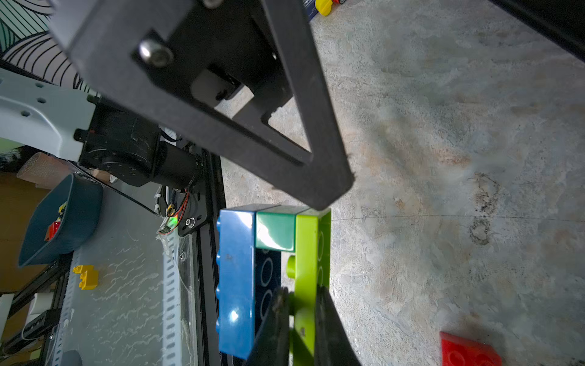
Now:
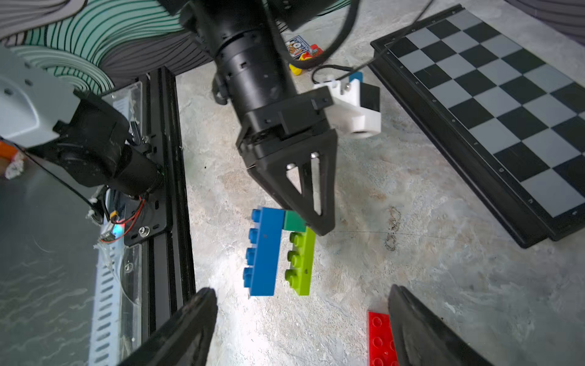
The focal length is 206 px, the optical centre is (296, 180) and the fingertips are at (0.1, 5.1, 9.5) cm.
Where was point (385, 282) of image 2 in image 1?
[471, 293]
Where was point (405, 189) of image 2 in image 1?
[507, 143]
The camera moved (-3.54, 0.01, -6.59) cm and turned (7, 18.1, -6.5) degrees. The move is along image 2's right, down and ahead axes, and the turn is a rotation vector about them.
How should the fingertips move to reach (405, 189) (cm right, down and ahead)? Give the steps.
Match in image 1: (507, 143)
Lens distortion: small
With the camera's turn undone = (507, 143) rotated by (-7, -18.1, 6.5) degrees = (404, 189)
Shift in x = 404 - 405 = -1 px, too small to triangulate
Depth by eye ≈ 28.0 cm
Right of the camera ≈ 14.7 cm
Down from the camera ≈ 1.1 cm
From the fingertips = (right, down, depth) - fingertips = (14.7, 1.1, 28.0) - (0.1, 5.1, 9.5) = (14.6, -4.0, 18.5) cm
Would closing now pinch that exact spot? no
